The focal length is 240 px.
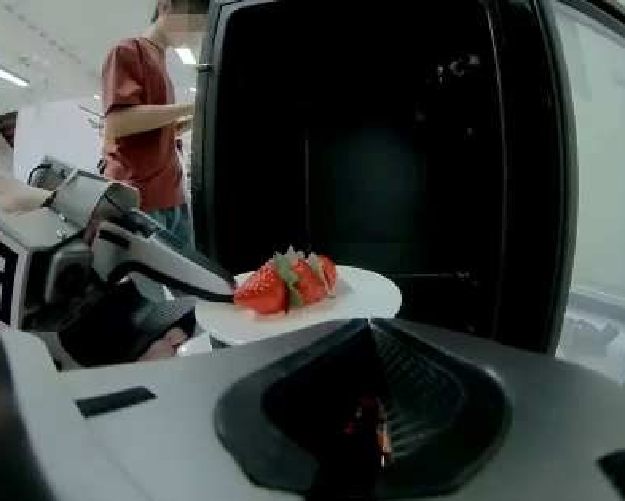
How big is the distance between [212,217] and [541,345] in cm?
36.6

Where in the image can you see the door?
(601, 179)

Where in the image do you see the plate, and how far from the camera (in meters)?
[359, 299], 0.185 meters

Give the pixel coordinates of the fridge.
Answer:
(362, 115)

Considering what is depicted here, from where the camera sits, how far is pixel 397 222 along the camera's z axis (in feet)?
1.693

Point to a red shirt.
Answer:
(147, 161)

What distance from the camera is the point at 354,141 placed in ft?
1.601

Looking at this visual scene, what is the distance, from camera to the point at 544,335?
0.538 ft

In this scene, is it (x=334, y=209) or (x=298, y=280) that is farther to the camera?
(x=334, y=209)

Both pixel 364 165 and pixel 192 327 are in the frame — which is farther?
pixel 364 165

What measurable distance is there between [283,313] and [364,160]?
42.2 centimetres

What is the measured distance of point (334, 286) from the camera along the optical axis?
7.90 inches

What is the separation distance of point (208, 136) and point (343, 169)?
0.332 m

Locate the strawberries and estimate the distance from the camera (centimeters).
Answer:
(286, 281), 18.0 centimeters

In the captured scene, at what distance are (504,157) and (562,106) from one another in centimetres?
7.4

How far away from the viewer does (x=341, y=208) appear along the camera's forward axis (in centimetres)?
54.0

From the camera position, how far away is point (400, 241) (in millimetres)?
527

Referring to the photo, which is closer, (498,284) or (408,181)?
(498,284)

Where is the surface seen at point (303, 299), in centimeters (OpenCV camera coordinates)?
(-0.7, 3.6, 18.2)

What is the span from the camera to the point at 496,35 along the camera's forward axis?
0.135 meters

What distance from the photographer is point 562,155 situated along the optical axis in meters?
0.117

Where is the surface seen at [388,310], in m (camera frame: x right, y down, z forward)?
(0.053, 0.044, 0.167)
